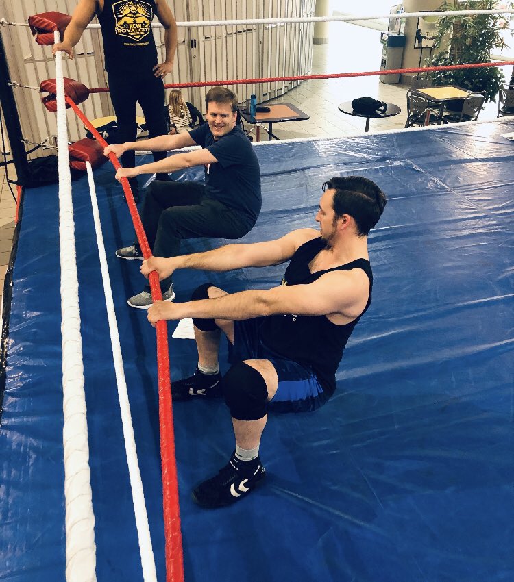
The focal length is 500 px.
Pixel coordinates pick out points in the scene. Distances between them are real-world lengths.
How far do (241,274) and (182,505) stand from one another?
52.0 inches

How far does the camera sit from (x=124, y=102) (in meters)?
2.86

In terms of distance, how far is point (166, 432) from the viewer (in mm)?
1001

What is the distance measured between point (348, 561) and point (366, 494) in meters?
0.23

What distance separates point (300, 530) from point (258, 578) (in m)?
0.18

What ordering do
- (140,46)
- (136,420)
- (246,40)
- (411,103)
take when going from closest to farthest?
(136,420) → (140,46) → (411,103) → (246,40)

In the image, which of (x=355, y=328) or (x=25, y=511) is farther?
(x=355, y=328)

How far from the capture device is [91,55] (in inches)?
218

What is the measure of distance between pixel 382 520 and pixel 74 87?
277cm

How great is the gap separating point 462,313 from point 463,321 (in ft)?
0.21

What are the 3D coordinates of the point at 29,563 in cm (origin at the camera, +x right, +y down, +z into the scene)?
(-62, 74, 137)

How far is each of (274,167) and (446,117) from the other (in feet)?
10.6

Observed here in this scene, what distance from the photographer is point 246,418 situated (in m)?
1.47

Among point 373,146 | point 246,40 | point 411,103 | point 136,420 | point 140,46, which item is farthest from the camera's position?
point 246,40

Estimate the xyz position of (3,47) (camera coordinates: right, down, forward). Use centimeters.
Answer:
(-153, -147, 305)

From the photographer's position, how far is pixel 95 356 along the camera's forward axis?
2080 millimetres

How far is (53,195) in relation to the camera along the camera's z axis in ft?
10.9

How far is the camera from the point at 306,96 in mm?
8406

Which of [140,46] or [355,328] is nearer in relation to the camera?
[355,328]

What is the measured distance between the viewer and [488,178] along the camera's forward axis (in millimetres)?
3672

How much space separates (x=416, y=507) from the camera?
60.7 inches

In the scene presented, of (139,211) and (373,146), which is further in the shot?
(373,146)

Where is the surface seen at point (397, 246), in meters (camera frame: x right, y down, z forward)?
(0.79, -0.25, 2.86)
